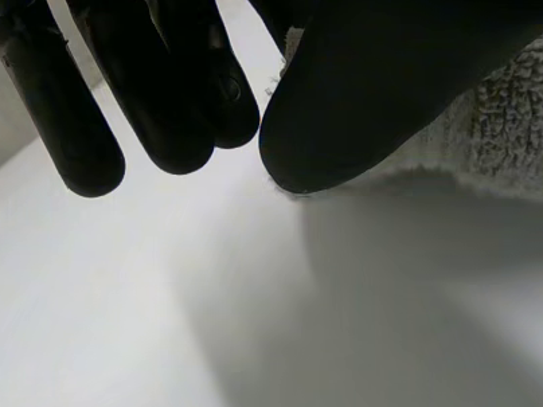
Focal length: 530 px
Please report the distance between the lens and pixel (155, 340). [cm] 27.8 centimeters.
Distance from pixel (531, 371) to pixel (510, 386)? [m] The distance is about 0.008 meters.
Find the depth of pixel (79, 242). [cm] Maybe 41.0 centimeters.
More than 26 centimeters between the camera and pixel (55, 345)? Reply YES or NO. YES
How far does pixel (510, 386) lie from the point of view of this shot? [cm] It's about 16.9 centimeters away.
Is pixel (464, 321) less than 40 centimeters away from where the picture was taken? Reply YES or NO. YES
